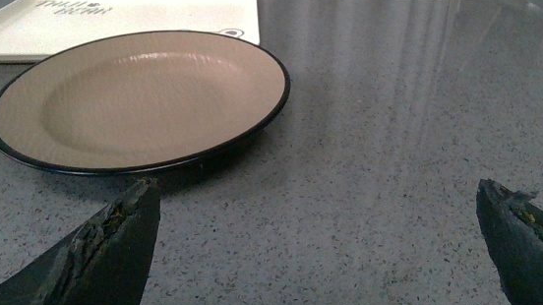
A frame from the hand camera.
How far must the fingertips go to be at the plate @ (x=135, y=102)?
Looks like 270 mm.
